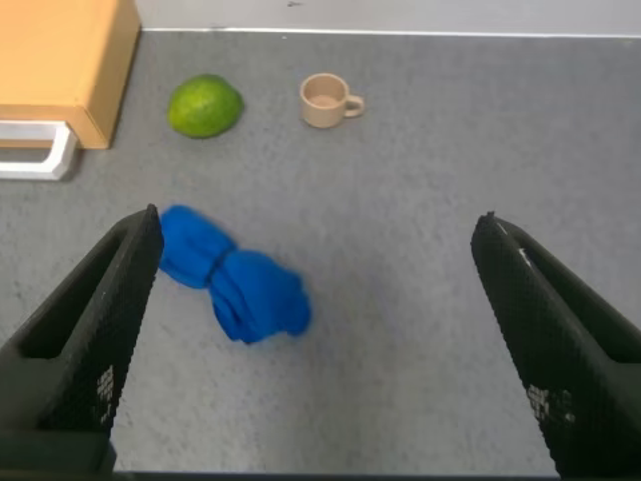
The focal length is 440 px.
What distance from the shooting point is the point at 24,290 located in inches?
16.30

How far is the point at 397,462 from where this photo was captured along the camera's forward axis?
372 mm

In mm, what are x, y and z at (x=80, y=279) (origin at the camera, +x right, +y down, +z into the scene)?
(-50, 8, 86)

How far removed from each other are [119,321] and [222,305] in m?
0.309

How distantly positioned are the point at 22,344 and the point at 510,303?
4.07 inches

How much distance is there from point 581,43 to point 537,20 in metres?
0.071

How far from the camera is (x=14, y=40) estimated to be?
0.459 meters

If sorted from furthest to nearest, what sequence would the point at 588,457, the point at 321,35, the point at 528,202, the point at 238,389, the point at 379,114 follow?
the point at 321,35 → the point at 379,114 → the point at 528,202 → the point at 238,389 → the point at 588,457

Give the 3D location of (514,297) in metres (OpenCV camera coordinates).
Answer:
(0.045, 0.013, 0.104)

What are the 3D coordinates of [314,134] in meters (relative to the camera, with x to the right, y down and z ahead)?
(-0.008, -0.125, 0.514)

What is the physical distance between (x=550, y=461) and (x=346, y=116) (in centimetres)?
40.1

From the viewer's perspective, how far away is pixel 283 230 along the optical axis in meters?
0.459

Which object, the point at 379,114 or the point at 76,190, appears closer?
the point at 76,190

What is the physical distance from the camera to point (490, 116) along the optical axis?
1.766ft

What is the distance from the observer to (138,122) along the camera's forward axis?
50.9 centimetres

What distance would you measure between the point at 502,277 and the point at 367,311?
323 mm

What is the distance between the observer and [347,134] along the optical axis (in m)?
0.516

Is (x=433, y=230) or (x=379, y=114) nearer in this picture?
(x=433, y=230)

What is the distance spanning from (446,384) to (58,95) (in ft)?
1.569

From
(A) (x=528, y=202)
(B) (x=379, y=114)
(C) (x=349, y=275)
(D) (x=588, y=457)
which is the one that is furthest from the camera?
(B) (x=379, y=114)

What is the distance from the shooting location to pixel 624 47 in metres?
0.600

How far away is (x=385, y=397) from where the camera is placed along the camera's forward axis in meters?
0.394

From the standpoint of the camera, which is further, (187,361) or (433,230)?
(433,230)
